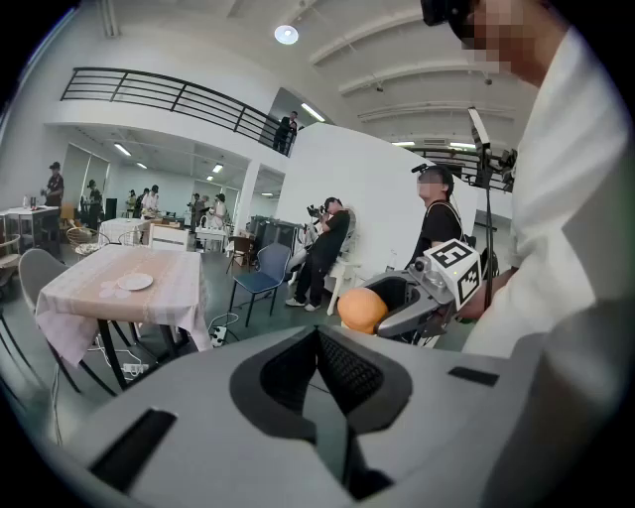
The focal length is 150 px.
**Question:** How far is the spot at (416,321) from the spot at (377,302), in feet? Leave out the unit.
**Answer:** 0.2

**Question:** Report the depth value at the spot at (377,302). Answer in feet. Leave out the unit.
**Answer:** 0.6

**Question:** Depth of the spot at (375,146) from the viewer, in feet? Leave out the unit.
**Answer:** 6.7

**Question:** How far would I have to move to get from the spot at (367,173) to the spot at (375,146) in a straight line, in feet? Leave out the unit.
**Answer:** 1.6

**Question:** Along the viewing direction, how far away is the spot at (367,173), in feet? Leave out the unit.
**Answer:** 7.0

**Question:** Could you tell me how far apart the spot at (348,182) and the spot at (318,270) really are, in feet? Leave out the unit.
**Answer:** 5.2

